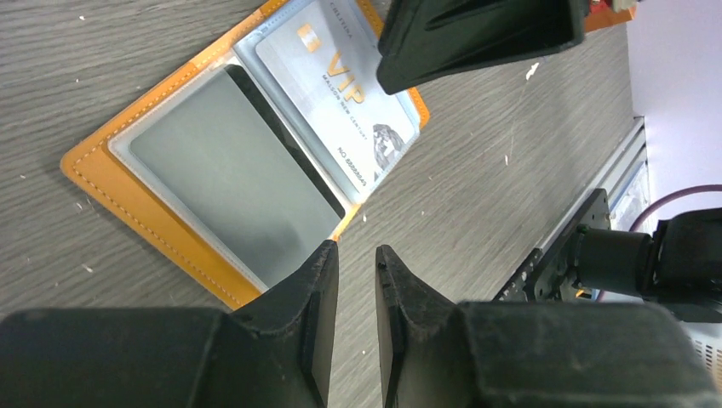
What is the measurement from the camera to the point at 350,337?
206 mm

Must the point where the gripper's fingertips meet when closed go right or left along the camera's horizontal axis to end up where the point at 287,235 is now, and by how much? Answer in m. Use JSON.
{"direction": "left", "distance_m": 0.031}

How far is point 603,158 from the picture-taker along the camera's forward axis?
0.45 meters

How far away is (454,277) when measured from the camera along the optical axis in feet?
0.87

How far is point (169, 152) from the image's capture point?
5.32 inches

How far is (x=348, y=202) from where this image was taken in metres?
0.19

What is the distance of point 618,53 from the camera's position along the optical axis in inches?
18.60

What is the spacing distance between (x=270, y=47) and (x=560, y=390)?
0.16m

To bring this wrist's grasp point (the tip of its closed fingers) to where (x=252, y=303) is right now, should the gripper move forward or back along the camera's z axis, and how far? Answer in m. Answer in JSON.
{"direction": "back", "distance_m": 0.065}

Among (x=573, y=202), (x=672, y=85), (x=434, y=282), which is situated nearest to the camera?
(x=434, y=282)

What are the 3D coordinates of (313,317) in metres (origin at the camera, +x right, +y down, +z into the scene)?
(-0.010, 0.023, 0.076)

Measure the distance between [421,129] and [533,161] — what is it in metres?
0.16

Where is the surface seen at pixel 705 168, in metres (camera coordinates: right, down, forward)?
(0.506, -0.055, 0.534)

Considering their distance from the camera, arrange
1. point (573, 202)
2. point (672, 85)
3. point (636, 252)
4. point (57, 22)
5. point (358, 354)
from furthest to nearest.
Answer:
point (672, 85), point (573, 202), point (636, 252), point (358, 354), point (57, 22)

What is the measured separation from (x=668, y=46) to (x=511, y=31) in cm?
51.2

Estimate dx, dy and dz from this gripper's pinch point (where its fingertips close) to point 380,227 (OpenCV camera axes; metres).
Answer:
(0.014, -0.006, 0.066)

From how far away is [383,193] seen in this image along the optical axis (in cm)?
21.7

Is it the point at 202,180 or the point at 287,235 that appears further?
the point at 287,235

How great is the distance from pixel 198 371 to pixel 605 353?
0.04 metres

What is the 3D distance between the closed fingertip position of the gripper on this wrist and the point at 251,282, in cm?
4.7

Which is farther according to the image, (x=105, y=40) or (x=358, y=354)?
(x=358, y=354)

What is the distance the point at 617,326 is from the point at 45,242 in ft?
0.51

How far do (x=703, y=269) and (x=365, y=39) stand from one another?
1.027 feet

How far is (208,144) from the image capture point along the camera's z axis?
0.472ft

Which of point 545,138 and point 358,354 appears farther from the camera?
point 545,138

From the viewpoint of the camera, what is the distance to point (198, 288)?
5.98 inches

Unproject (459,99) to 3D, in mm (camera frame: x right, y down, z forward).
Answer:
(69, -76, 258)
